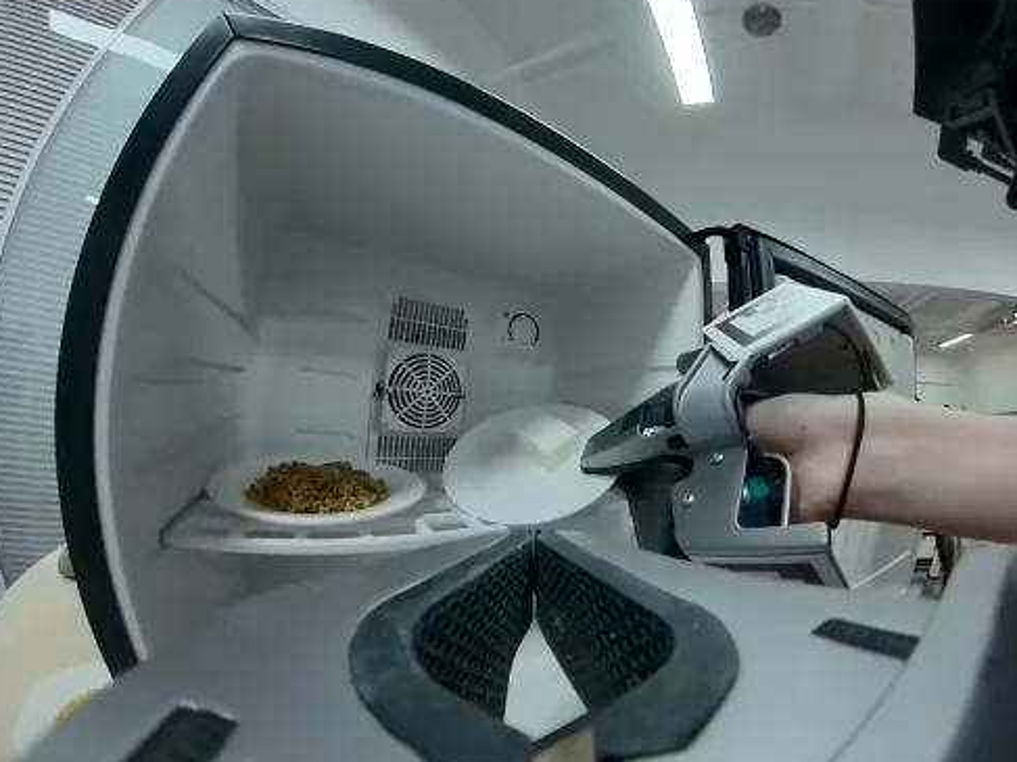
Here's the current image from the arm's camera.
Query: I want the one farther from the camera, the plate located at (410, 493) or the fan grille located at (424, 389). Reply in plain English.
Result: Comparing the plate located at (410, 493) with the fan grille located at (424, 389), the object at greater depth is the fan grille.
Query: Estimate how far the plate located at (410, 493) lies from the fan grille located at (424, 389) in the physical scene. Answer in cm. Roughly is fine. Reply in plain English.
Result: The distance separating the fan grille located at (424, 389) and the plate located at (410, 493) is roughly 14 cm.
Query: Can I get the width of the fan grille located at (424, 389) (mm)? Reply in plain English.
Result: The real-world width of the fan grille located at (424, 389) is close to 82 mm.
